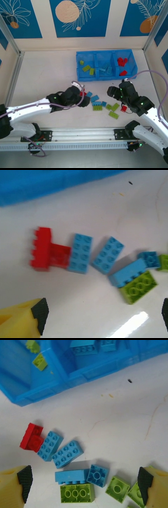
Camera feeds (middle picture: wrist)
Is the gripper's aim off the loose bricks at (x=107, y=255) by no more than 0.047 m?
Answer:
Yes.
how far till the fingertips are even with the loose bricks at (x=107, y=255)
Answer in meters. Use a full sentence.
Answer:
The axial distance from the jaws to the loose bricks at (x=107, y=255) is 0.145 m.
